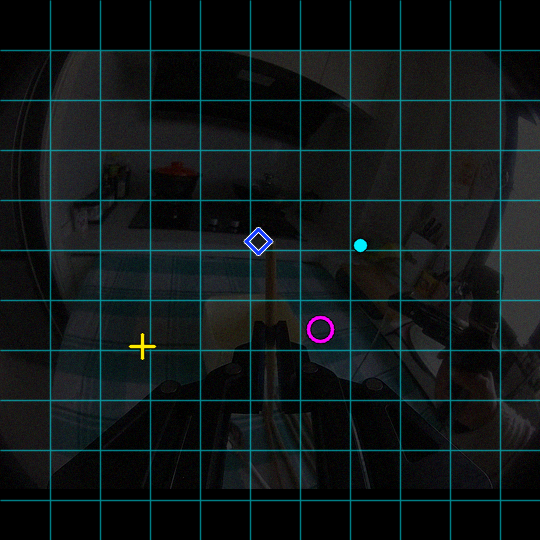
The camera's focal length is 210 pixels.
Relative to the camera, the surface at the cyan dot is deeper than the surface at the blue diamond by 8.6 inches.
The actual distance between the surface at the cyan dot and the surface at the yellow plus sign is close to 40.6 inches.
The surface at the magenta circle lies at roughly 22.0 inches from the camera.
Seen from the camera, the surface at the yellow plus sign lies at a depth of 14.1 inches.
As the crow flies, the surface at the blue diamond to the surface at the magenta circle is 16.1 inches.
